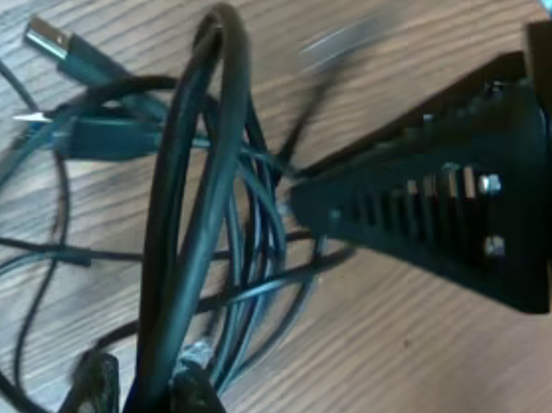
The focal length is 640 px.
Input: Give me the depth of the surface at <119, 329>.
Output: 39 cm.
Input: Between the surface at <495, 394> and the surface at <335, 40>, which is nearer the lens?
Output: The surface at <335, 40>.
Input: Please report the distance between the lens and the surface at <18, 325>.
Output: 36 cm.
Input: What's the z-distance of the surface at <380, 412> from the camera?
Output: 49 cm.
